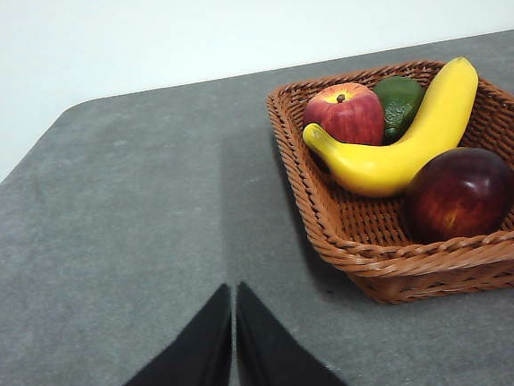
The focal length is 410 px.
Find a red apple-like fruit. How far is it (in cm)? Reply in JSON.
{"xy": [347, 109], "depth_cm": 33.2}
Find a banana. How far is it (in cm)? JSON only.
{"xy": [367, 170], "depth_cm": 29.8}
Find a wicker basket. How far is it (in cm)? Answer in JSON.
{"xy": [354, 230], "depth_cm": 30.2}
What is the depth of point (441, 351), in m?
0.22
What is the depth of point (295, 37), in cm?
67.1
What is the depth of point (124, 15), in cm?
63.9
